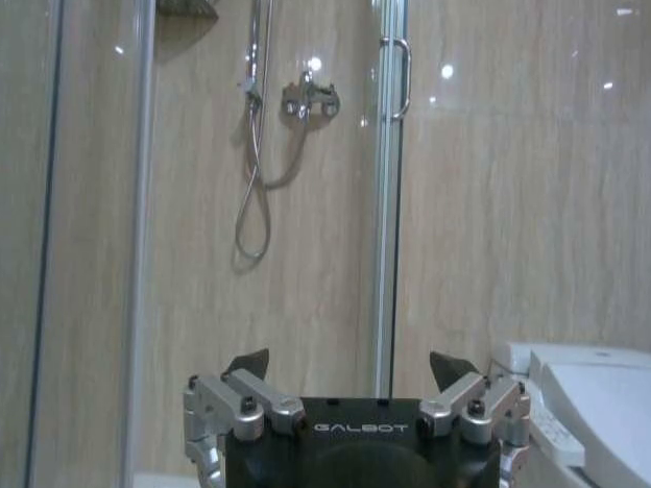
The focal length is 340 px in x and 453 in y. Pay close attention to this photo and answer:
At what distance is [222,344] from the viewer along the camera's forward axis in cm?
121.7

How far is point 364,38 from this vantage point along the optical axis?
1.272 metres

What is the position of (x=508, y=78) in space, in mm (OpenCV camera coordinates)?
(684, -462, 1247)

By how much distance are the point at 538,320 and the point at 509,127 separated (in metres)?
0.534

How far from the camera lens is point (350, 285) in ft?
3.977

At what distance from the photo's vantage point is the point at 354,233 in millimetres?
1225

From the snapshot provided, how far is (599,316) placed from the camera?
3.846 feet

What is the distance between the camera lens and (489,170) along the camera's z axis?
1.228 m

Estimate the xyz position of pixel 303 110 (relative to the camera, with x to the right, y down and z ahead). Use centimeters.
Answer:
(-7.7, -36.2, 122.7)

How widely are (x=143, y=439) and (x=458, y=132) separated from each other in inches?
54.94

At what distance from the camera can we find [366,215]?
3.673 feet

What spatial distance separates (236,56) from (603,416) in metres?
1.363

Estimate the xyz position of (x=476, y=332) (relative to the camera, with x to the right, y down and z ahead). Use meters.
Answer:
(0.536, 0.233, 1.188)

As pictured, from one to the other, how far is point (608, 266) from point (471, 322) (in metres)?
0.517

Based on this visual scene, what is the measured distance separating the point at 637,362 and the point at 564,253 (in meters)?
0.373

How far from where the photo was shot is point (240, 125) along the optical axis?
4.145ft

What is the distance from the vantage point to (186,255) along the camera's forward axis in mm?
1238

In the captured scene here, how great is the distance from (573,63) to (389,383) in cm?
115.9
